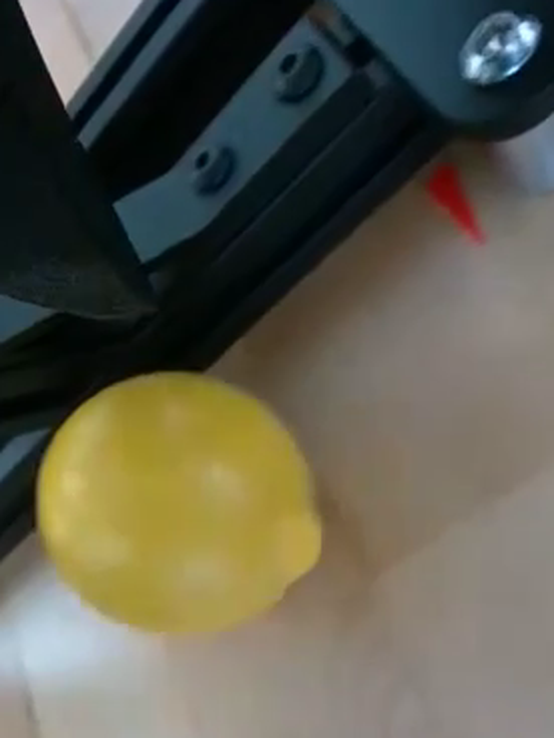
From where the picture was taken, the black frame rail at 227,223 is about 11.6 centimeters away.
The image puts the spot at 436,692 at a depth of 9.8 centimeters.
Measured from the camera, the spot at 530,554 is 9.6 centimeters away.
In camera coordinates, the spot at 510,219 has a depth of 11.3 centimeters.
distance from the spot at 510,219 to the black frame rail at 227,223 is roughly 4.7 centimeters
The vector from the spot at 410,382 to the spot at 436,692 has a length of 5.2 centimeters.
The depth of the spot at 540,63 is 9.2 centimeters.
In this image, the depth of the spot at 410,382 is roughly 11.6 centimeters.
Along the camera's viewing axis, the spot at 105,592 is 9.3 centimeters out.
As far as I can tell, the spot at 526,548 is 9.6 centimeters from the camera.
